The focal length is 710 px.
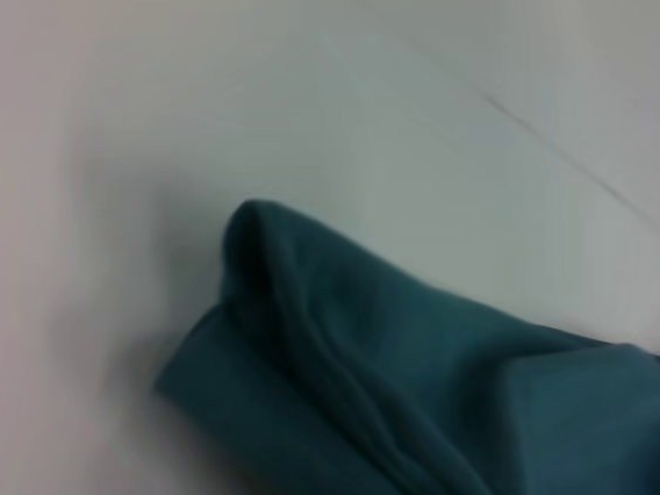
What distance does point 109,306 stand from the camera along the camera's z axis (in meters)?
0.190

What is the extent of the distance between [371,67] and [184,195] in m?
0.147

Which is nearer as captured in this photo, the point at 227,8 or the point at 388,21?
the point at 227,8

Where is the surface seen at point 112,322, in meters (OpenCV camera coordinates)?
(-0.058, 0.020, 0.189)

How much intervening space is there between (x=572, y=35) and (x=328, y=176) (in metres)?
0.384

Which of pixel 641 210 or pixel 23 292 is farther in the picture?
pixel 641 210

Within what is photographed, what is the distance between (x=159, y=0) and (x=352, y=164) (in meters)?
0.098

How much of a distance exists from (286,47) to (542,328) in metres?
0.185

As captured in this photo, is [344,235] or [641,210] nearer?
[344,235]

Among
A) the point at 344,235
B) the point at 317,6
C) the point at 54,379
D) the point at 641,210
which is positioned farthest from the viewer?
the point at 641,210

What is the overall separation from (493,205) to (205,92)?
0.598 ft

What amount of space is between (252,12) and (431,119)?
11.5 cm

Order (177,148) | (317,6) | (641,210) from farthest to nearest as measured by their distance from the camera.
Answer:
(641,210) → (317,6) → (177,148)

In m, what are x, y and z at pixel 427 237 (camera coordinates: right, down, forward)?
(0.043, -0.004, 0.315)

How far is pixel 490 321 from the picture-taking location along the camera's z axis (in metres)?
0.324

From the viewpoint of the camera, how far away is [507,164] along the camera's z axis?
403mm

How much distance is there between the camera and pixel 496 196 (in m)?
0.378

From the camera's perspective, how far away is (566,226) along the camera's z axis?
430 mm

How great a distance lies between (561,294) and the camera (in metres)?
0.390

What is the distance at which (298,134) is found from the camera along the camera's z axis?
0.276 metres

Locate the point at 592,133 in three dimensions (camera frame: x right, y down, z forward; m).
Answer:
(0.191, -0.084, 0.525)

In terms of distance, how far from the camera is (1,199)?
17.9 cm

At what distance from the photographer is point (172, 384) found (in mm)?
195
